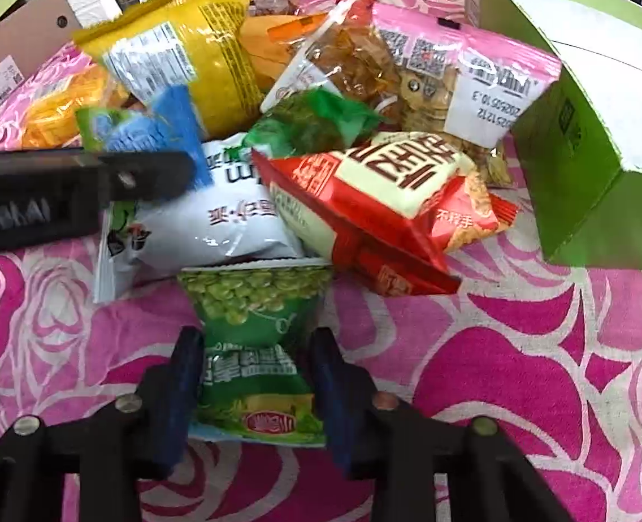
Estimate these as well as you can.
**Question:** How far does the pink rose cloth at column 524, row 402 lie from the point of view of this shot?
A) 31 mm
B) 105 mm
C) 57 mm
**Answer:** B)

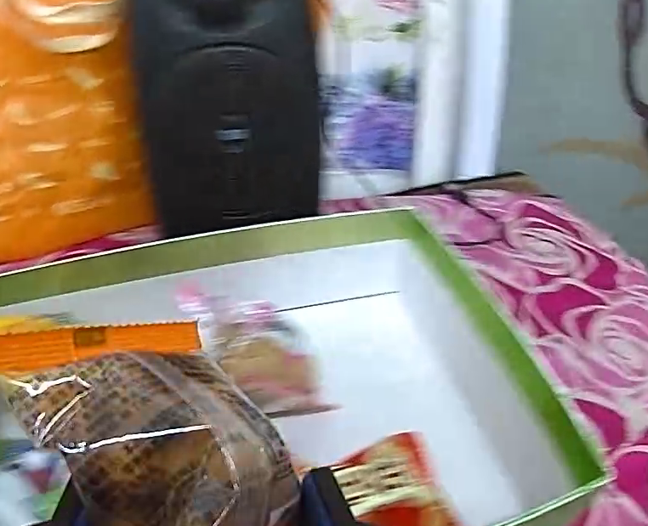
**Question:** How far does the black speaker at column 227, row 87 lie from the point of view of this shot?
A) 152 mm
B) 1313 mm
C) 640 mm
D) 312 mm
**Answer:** D)

